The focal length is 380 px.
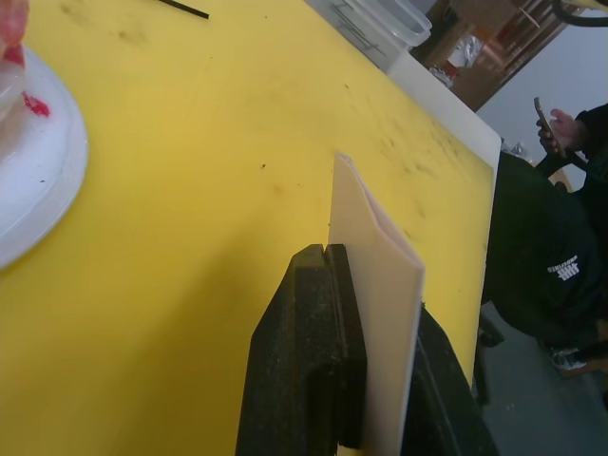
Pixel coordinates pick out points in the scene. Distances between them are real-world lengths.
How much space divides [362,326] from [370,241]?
0.049 ft

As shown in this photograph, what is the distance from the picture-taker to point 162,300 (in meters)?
0.12

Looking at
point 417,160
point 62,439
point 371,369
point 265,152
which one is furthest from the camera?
point 417,160

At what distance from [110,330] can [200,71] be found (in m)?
0.15

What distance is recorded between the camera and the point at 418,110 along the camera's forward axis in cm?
37.1

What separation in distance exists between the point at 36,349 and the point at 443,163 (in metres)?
0.31

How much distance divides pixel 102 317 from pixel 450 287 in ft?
0.59

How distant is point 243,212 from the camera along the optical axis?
16.0 centimetres

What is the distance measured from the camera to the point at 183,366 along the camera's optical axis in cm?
11.0

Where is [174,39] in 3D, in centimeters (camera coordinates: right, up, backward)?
(-7.4, 10.5, -20.7)

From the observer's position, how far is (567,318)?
0.96 metres

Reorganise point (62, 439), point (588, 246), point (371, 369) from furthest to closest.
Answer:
point (588, 246)
point (62, 439)
point (371, 369)

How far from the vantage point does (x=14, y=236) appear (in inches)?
3.79

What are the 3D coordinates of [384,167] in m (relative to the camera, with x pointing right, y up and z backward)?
(0.053, 0.042, -0.257)

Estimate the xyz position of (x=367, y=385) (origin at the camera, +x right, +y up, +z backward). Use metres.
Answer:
(0.010, -0.026, -0.063)

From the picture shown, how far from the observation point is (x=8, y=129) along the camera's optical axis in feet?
0.33

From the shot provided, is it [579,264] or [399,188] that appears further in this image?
[579,264]

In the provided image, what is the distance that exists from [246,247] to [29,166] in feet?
0.25

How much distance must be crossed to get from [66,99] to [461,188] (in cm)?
28.4

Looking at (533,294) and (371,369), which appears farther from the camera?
(533,294)

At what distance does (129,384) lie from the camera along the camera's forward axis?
0.10 metres

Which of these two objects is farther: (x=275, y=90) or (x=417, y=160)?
(x=417, y=160)

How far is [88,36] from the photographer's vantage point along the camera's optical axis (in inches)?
6.70
